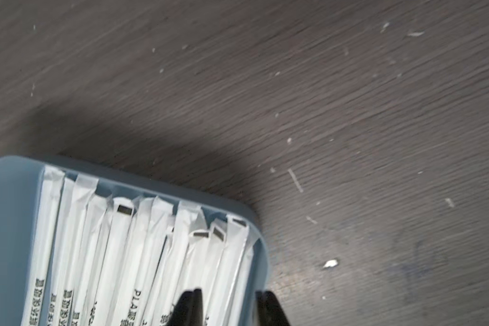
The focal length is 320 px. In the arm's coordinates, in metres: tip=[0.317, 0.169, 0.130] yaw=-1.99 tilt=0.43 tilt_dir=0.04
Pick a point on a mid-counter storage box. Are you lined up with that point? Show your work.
Mid-counter storage box: pixel (11, 182)
Where the gripper would land: (276, 189)
Offset right in the picture ≈ -0.169 m
Offset up in the picture ≈ 0.005 m
Picture right, in the arm's axes = (cos(yaw), sin(yaw)) = (cos(-1.99), sin(-1.99)) = (-0.407, -0.913)
Picture up, in the arm's axes = (-sin(yaw), cos(yaw)) = (0.913, -0.407)
Move = offset right × picture right + offset up × picture up = -0.169 × (-0.407, -0.913) + 0.005 × (0.913, -0.407) = (0.073, 0.152) m
Goal = tip + move = (0.317, 0.169) + (0.073, 0.152) = (0.390, 0.321) m
Distance to move = √(0.073² + 0.152²) = 0.169 m
Lined up (within 0.02 m)? 0.169 ≥ 0.02, so no
